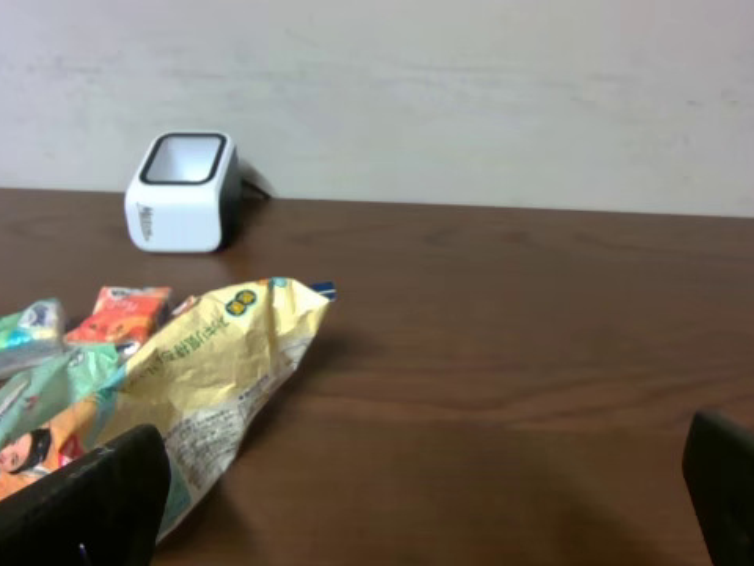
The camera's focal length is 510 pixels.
**Question:** How far are the fingers' ends from the green packet at x=51, y=385?
A. 0.129 m B. 0.274 m
**Answer:** B.

